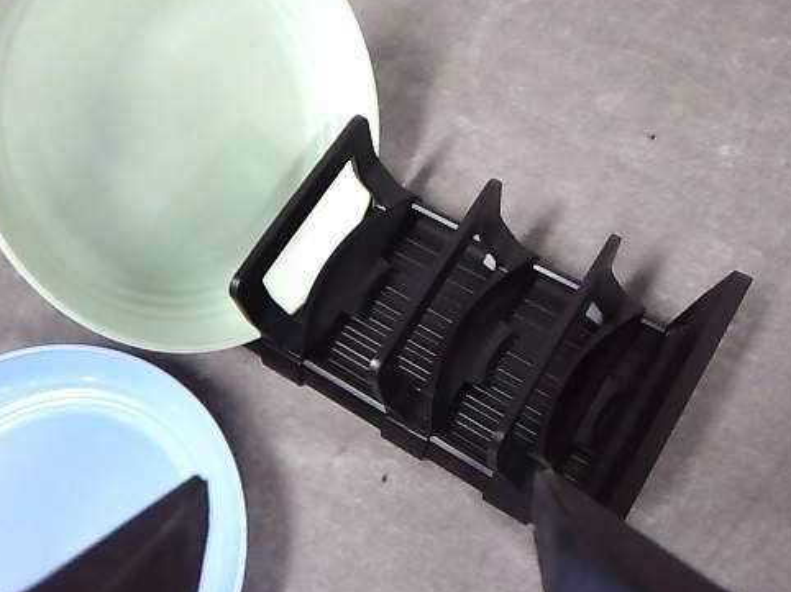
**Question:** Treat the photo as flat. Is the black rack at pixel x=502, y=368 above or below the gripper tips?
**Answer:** Above.

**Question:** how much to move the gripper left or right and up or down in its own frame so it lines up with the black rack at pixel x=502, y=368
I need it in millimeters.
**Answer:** Right by 65 millimeters, down by 79 millimeters.

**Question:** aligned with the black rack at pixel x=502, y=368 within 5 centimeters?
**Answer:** No.

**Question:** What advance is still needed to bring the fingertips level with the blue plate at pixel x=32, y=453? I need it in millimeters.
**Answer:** 215 millimeters.

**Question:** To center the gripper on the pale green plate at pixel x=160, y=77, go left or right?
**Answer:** Left.

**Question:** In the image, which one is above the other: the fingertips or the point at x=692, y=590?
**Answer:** The fingertips.

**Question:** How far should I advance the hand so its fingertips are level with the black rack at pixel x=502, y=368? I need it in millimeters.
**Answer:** 222 millimeters.

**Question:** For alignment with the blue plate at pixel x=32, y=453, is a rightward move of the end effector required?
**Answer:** No.

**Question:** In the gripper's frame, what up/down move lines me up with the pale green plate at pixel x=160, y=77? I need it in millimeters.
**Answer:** Up by 53 millimeters.

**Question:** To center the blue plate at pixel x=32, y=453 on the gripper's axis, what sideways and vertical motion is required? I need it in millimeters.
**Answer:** Left by 166 millimeters, down by 122 millimeters.

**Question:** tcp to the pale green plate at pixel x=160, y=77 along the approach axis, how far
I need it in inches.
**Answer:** 9.6 inches.

